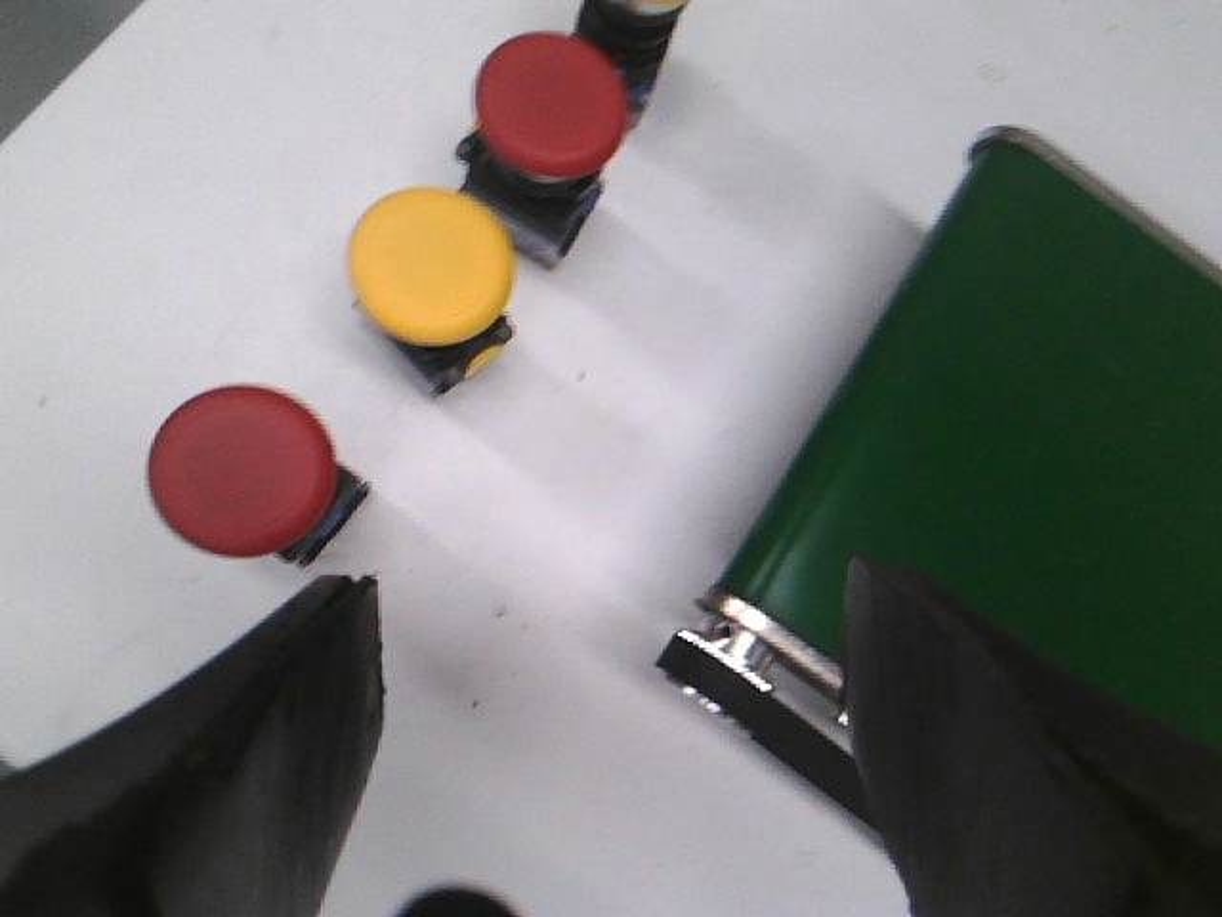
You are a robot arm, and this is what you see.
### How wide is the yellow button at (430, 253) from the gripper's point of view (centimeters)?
3.7 cm.

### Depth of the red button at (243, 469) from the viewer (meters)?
0.203 m.

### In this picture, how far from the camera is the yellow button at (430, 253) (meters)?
0.218 m.

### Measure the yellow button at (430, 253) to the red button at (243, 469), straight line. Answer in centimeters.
6.4 cm.

